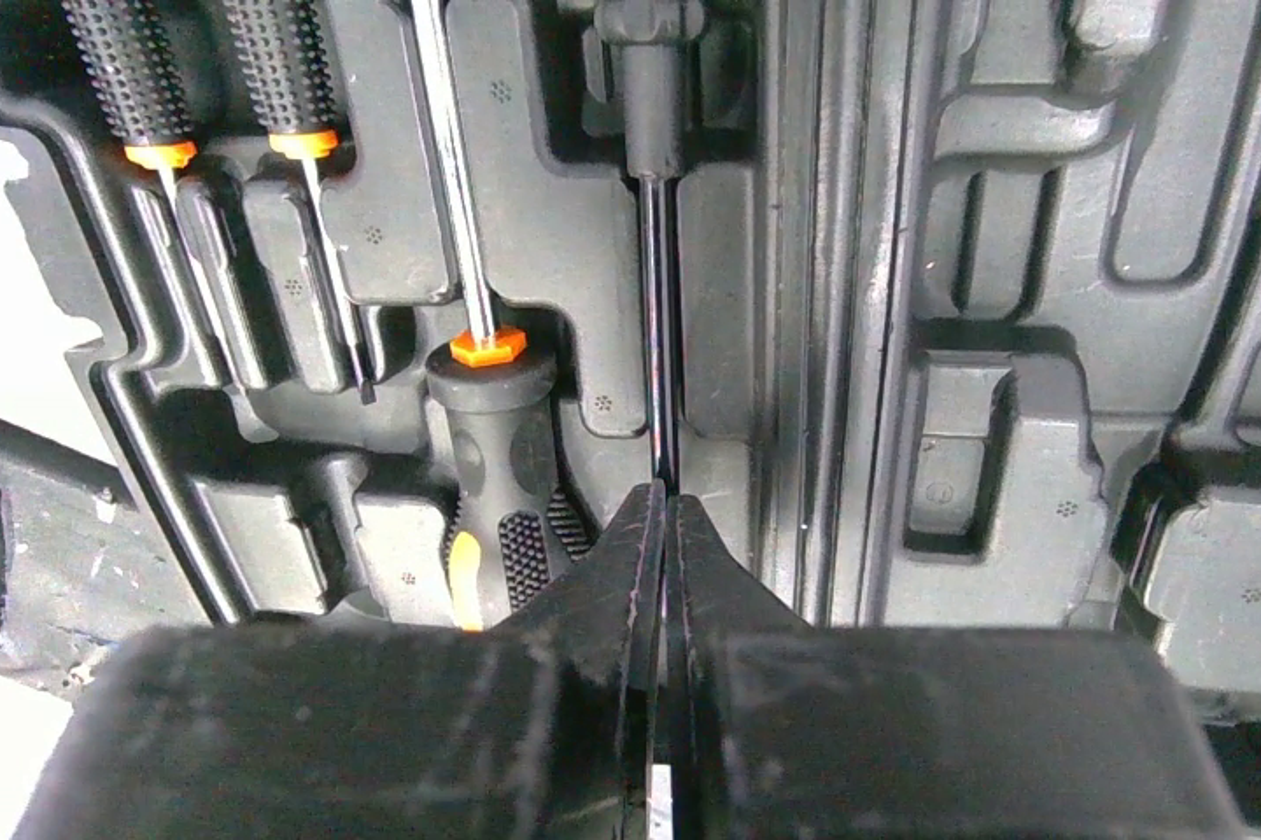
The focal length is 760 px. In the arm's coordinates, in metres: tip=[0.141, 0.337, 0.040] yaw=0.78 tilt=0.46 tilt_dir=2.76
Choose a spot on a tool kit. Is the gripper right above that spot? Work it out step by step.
Tool kit: pixel (1114, 270)
Spot straight below the gripper: (666, 498)
Offset right in the image ≈ 0.078 m
Offset up in the image ≈ 0.046 m
Image right, in the arm's axes = (cos(yaw), sin(yaw)) = (cos(0.78), sin(0.78)) = (0.711, 0.703)
Image up, in the arm's axes = (-sin(yaw), cos(yaw)) = (-0.703, 0.711)
Move = offset right · image right + offset up · image up = 0.078 · (0.711, 0.703) + 0.046 · (-0.703, 0.711) = (0.023, 0.088) m
New position = tip + move = (0.141, 0.337) + (0.023, 0.088) = (0.164, 0.425) m
Length of the move = √(0.023² + 0.088²) = 0.091 m
Lined up (within 0.02 m)? 0.091 ≥ 0.02, so no
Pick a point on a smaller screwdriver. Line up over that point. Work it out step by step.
Smaller screwdriver: pixel (289, 112)
Spot straight below the gripper: (666, 498)
Offset right in the image ≈ -0.064 m
Offset up in the image ≈ 0.072 m
Image right, in the arm's axes = (cos(yaw), sin(yaw)) = (cos(0.78), sin(0.78)) = (0.711, 0.703)
Image up, in the arm's axes = (-sin(yaw), cos(yaw)) = (-0.703, 0.711)
Move = offset right · image right + offset up · image up = -0.064 · (0.711, 0.703) + 0.072 · (-0.703, 0.711) = (-0.096, 0.006) m
New position = tip + move = (0.141, 0.337) + (-0.096, 0.006) = (0.045, 0.343) m
Length of the move = √((-0.096)² + 0.006²) = 0.096 m
Lined up before moving (within 0.02 m)? 0.096 ≥ 0.02, so no
